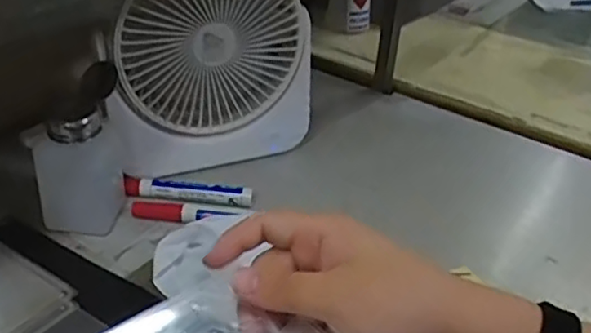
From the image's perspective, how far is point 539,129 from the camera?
0.714 m

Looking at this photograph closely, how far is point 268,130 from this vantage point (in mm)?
600

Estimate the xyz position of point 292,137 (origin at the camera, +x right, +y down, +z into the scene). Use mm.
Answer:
(-3, -28, 619)

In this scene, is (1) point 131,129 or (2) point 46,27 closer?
(1) point 131,129

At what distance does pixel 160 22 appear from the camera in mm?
510

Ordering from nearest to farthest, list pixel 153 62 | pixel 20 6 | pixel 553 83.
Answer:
pixel 20 6 < pixel 153 62 < pixel 553 83

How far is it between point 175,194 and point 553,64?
0.625m

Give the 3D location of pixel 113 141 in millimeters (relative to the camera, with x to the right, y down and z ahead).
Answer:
(-142, -19, 491)

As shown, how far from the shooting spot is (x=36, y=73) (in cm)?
64.7

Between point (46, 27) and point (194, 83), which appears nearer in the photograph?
point (194, 83)

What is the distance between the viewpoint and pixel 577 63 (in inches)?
36.62

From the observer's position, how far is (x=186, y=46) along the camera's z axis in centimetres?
53.0

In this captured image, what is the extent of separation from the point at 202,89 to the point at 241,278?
0.262 metres

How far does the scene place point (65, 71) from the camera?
651 mm

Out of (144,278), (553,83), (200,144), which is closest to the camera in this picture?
(144,278)

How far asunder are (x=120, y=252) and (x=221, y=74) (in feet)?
0.574

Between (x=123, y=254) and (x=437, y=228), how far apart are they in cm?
27.8

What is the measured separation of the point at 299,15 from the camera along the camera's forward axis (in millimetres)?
559

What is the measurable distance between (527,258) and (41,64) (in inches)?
19.79

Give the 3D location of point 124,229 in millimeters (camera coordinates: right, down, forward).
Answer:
(-140, 52, 516)

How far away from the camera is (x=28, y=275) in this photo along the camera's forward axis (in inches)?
18.28

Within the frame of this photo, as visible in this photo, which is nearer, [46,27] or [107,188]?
[107,188]

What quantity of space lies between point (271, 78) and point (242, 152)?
0.253 feet
